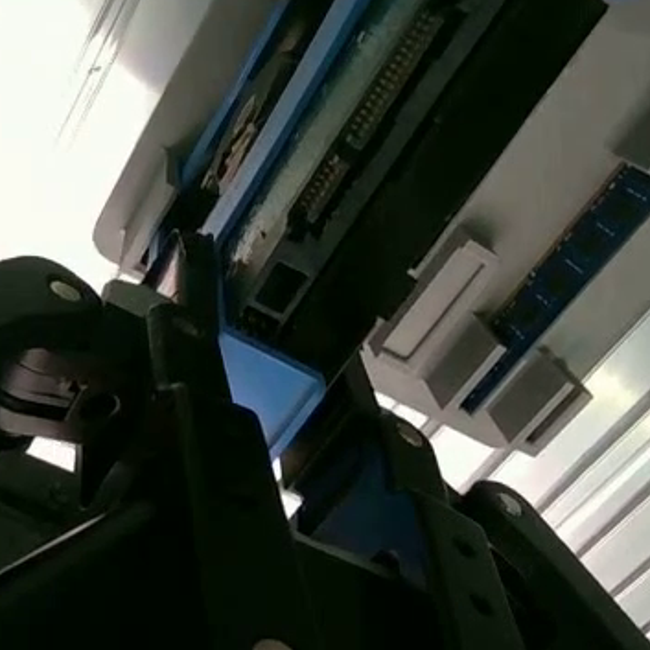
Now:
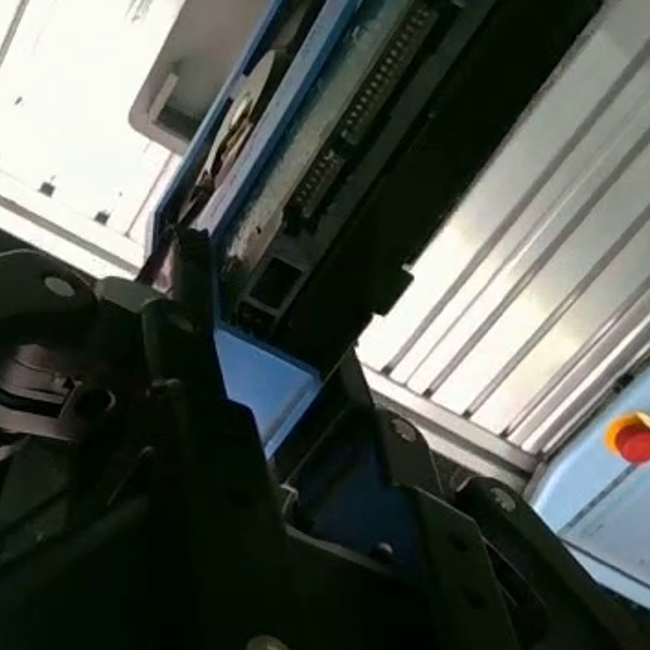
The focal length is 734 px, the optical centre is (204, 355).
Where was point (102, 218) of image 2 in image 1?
hidden
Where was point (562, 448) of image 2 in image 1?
out of view
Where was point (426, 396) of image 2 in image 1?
hidden
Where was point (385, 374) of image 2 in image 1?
hidden
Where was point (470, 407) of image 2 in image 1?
hidden
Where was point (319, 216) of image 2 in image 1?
moved
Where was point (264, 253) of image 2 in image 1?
moved
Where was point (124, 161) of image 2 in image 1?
hidden
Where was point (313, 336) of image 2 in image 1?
moved
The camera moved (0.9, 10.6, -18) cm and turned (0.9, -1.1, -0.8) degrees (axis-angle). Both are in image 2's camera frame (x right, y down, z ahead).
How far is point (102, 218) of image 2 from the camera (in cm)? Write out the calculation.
In image 1: hidden, so can't triangulate
Depth: about 49.4 cm
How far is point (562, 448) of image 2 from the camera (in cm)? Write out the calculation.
In image 1: out of view, so can't triangulate
Depth: about 56.7 cm
